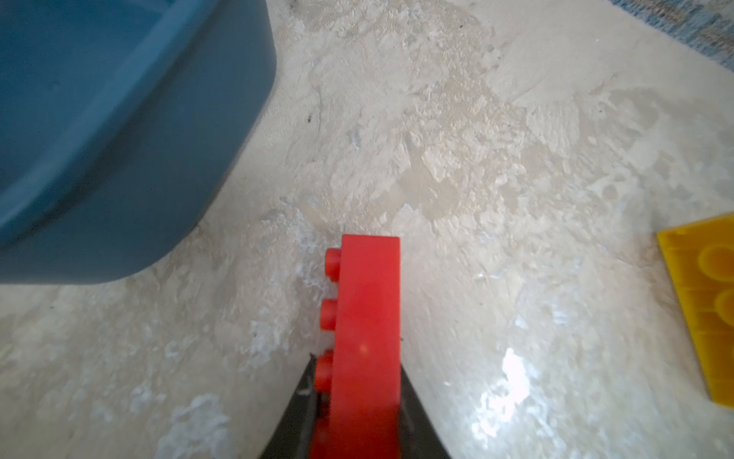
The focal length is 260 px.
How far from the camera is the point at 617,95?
140 millimetres

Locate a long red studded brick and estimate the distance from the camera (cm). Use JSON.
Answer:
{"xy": [367, 318], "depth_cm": 7.6}

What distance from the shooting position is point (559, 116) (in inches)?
5.36

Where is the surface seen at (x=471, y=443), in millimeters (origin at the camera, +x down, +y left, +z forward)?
(76, -44, 94)

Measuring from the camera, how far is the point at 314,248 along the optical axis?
11.5cm

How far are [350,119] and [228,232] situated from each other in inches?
3.16

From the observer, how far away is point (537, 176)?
0.126 metres

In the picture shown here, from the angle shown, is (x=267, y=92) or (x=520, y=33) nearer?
(x=267, y=92)

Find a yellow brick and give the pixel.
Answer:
(702, 314)

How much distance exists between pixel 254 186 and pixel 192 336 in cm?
6.5

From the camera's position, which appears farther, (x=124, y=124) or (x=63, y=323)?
(x=63, y=323)

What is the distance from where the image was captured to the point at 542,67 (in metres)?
0.146

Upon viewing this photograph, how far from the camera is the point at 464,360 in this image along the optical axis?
102mm

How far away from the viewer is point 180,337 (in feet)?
0.342

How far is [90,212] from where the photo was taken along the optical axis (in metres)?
0.066

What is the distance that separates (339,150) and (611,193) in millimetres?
133

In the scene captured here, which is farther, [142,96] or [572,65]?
[572,65]

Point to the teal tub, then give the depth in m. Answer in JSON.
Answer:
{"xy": [119, 139], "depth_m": 0.062}

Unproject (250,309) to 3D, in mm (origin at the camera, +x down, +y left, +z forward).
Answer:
(34, 42, 107)

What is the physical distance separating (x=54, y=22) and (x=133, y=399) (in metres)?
0.202
